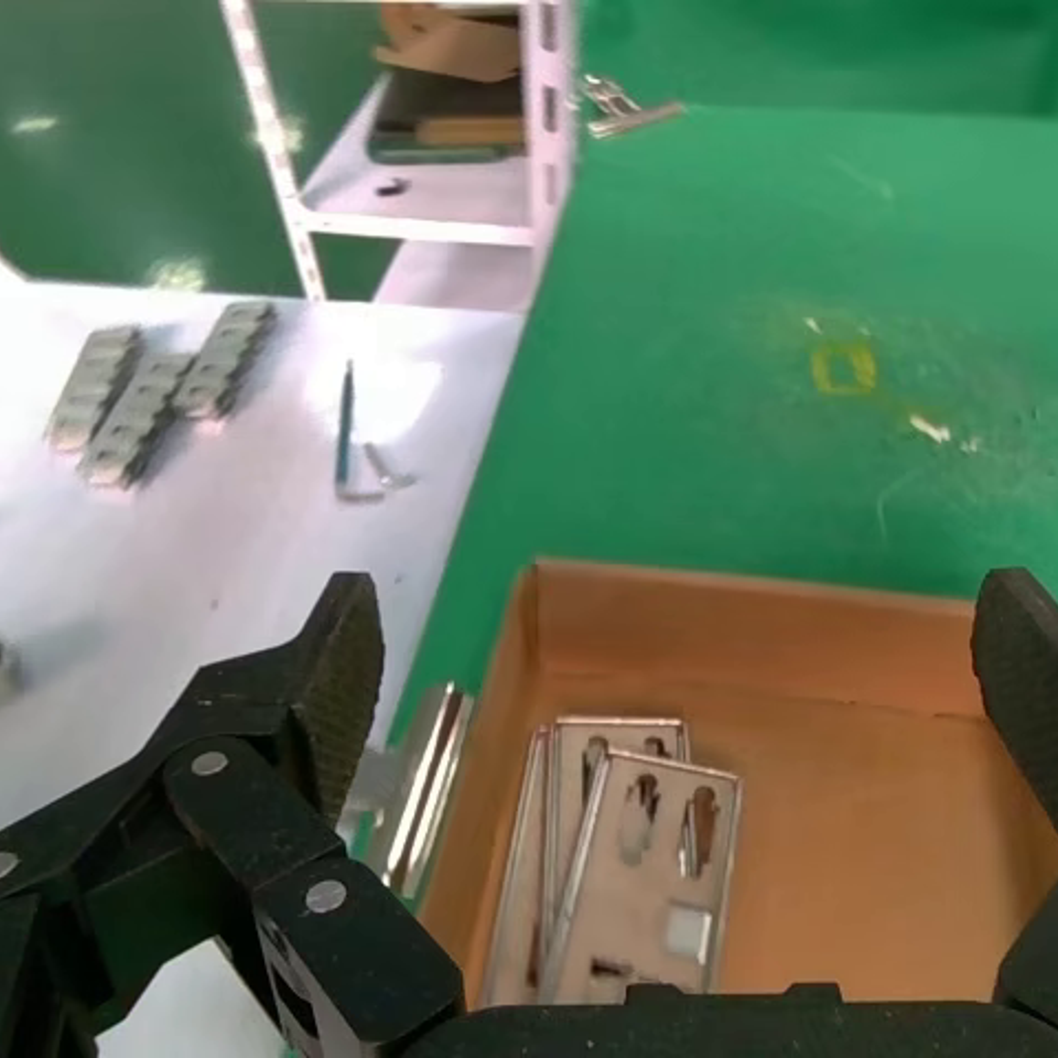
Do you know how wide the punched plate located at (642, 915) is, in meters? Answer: 0.048 m
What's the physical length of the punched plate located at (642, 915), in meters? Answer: 0.070 m
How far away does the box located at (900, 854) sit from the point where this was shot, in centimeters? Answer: 30.5 cm
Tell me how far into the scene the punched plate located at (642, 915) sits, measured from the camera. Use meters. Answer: 0.292 m
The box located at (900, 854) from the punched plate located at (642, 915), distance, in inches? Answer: 3.3 in
